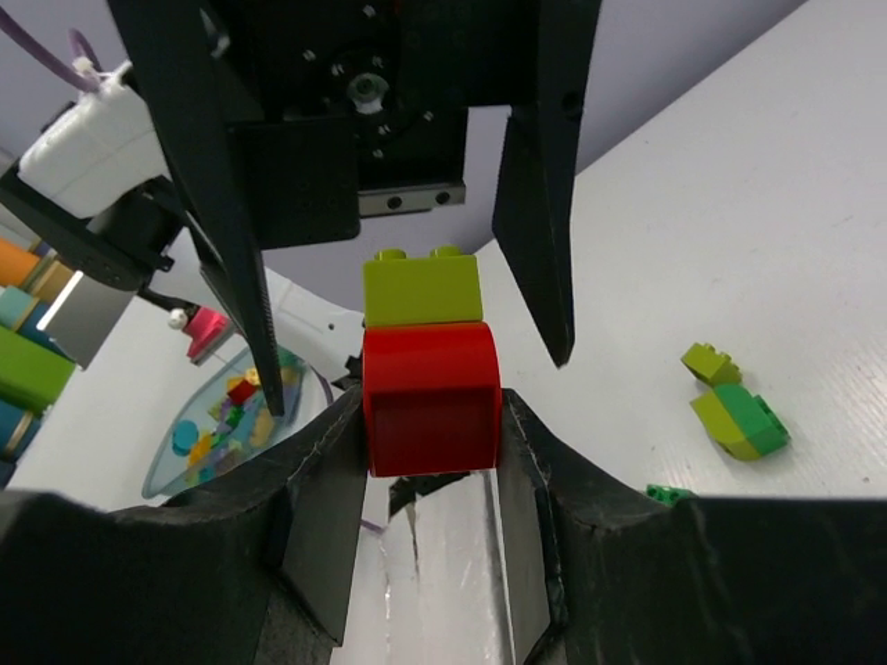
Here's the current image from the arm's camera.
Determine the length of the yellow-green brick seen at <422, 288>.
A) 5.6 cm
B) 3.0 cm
B
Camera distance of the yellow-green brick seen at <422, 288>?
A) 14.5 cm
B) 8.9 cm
A
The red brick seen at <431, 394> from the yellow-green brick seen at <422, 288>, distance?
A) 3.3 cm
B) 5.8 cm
A
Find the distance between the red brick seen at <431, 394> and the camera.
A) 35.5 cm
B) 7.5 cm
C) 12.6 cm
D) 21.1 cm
C
